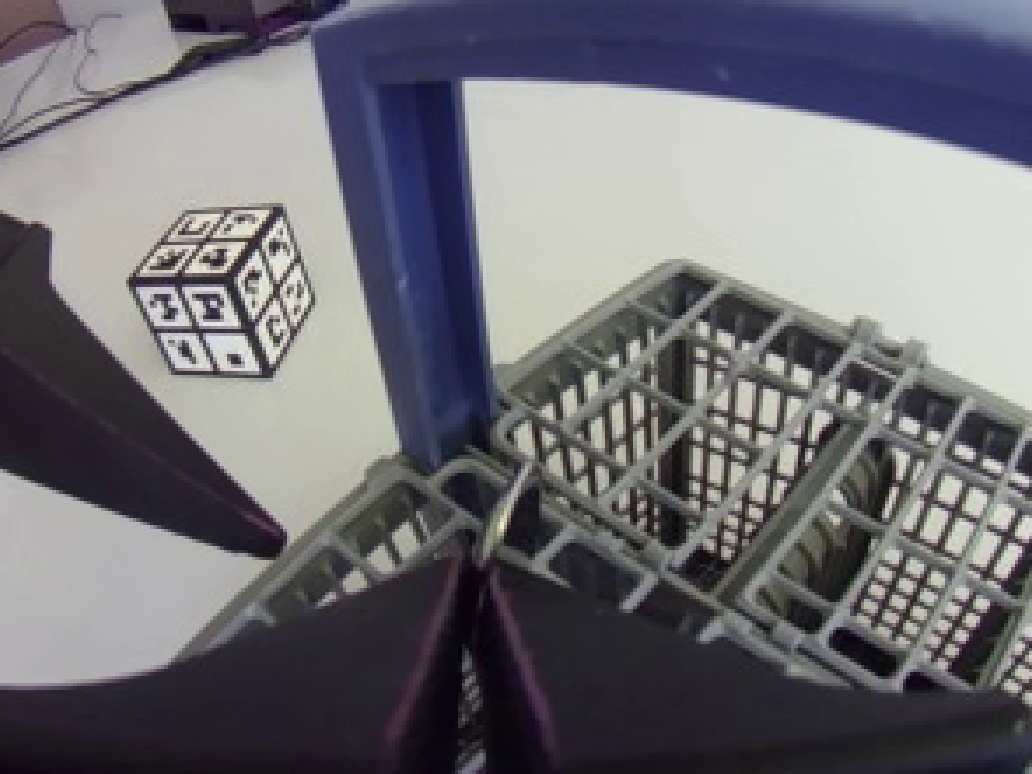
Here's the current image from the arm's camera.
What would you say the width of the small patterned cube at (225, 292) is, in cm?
roughly 8.1 cm
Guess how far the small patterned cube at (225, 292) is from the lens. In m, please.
roughly 0.338 m
